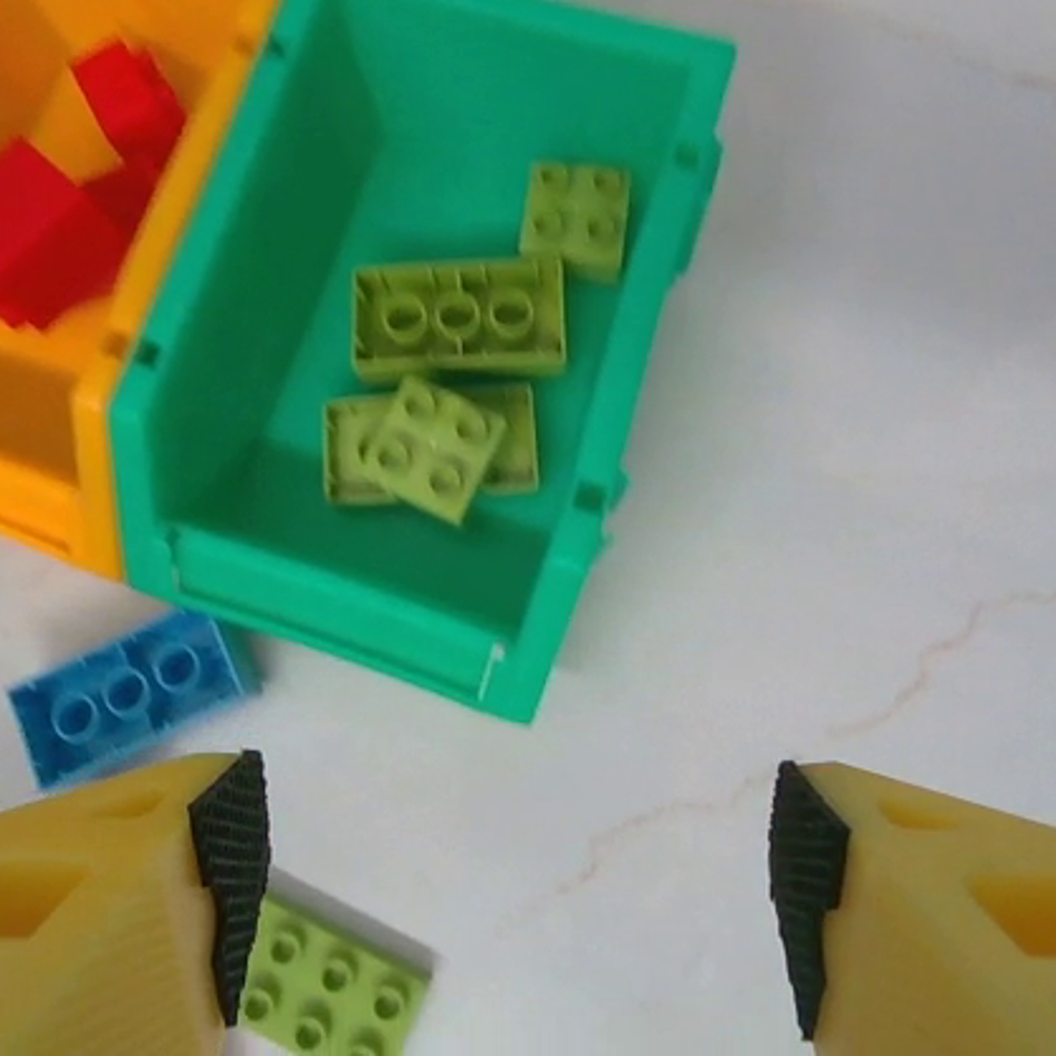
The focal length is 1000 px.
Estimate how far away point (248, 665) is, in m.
0.293
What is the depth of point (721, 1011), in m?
0.271
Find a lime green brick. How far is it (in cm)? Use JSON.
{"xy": [486, 317], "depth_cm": 29.8}
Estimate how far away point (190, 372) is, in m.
0.253
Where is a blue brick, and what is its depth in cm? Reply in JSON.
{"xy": [92, 713], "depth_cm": 28.0}
